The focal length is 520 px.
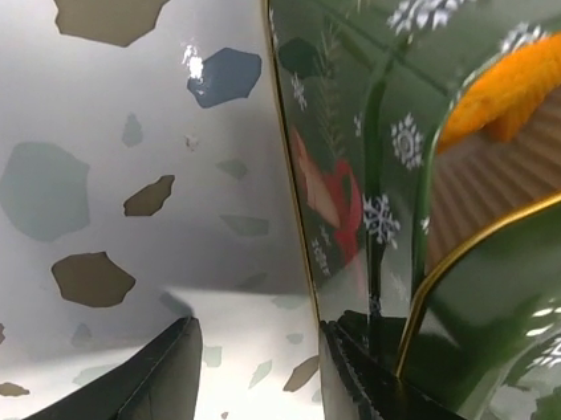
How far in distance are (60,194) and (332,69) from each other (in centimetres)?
6.0

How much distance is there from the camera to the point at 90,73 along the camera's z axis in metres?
0.095

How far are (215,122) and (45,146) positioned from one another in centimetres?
3.4

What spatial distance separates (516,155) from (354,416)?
0.075 m

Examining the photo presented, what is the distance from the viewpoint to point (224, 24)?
0.101 meters

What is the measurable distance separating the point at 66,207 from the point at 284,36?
57mm

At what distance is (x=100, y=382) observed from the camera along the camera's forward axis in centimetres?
9.4

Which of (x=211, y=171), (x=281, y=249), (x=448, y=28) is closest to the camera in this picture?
(x=448, y=28)

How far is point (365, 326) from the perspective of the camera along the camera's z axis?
12.5 cm

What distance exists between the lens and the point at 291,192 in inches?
5.26

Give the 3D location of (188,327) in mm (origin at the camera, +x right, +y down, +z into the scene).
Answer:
(-24, 31, 132)

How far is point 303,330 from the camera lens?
175mm

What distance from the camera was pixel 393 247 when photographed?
0.331 feet

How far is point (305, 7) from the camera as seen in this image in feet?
0.298

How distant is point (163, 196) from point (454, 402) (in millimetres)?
77

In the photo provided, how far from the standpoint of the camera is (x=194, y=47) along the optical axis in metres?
0.101

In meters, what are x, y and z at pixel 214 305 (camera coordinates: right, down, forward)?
(-0.019, 0.027, 0.147)

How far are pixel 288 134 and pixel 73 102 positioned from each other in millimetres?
46

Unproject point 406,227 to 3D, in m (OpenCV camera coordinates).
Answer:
(0.023, 0.003, 0.094)

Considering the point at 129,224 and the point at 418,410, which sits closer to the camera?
the point at 418,410

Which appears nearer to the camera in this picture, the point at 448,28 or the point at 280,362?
the point at 448,28

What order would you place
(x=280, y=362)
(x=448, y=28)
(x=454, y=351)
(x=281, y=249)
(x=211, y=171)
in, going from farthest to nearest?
(x=280, y=362) > (x=281, y=249) > (x=211, y=171) > (x=454, y=351) > (x=448, y=28)
